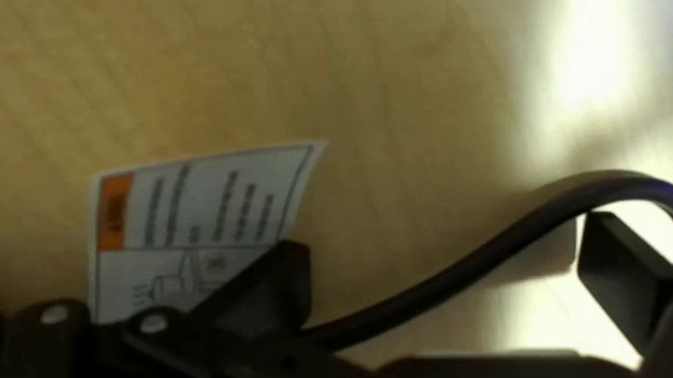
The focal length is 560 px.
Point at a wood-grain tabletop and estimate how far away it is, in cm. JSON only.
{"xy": [295, 55], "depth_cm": 13.5}
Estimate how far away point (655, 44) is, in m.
0.17
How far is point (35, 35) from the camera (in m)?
0.12
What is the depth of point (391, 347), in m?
0.16
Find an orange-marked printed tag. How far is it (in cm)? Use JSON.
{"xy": [196, 221], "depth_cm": 13.5}
